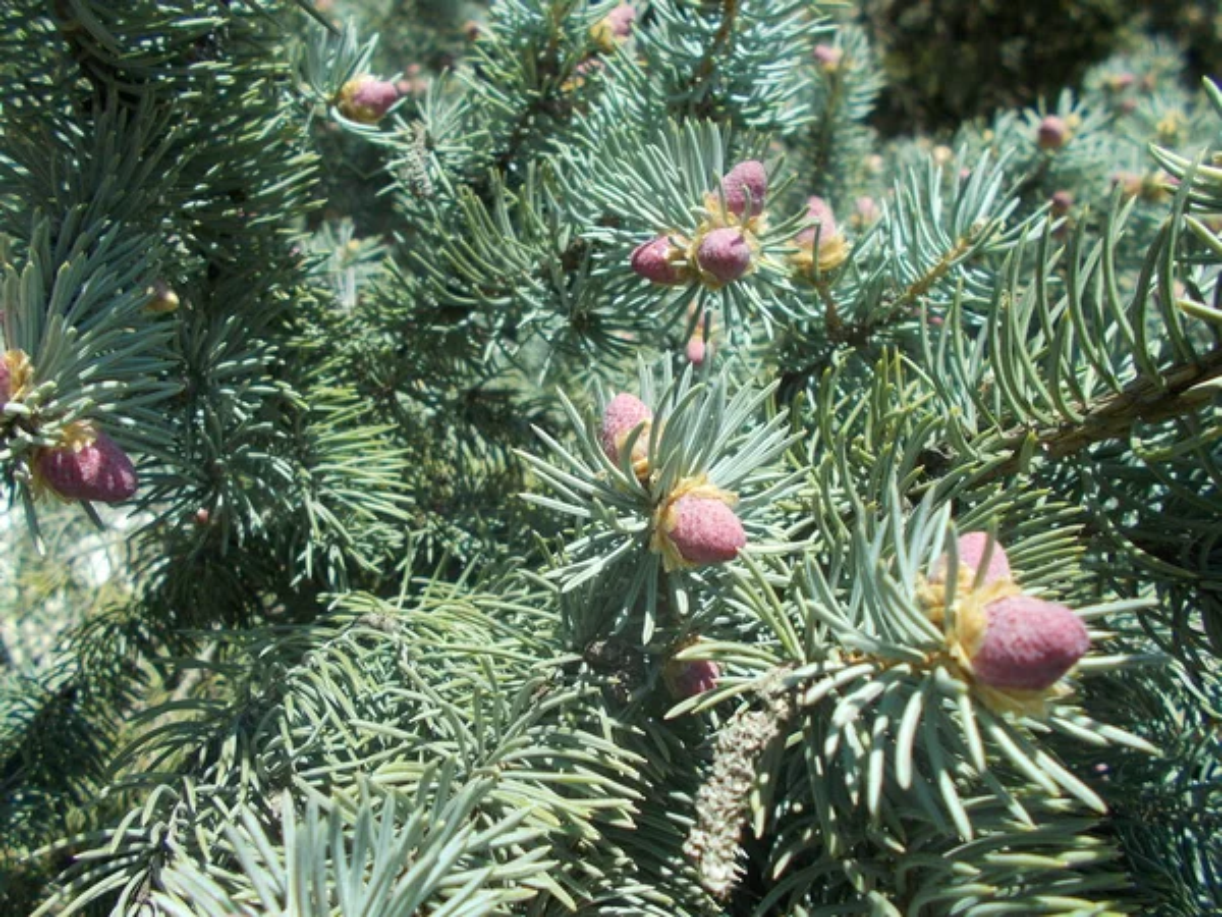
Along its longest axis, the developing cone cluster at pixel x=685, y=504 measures 2.8cm.
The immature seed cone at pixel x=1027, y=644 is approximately 1.2cm in width.
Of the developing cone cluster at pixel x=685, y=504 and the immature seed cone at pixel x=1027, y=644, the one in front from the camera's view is the immature seed cone.
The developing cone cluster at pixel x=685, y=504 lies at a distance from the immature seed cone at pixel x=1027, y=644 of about 5.4cm.
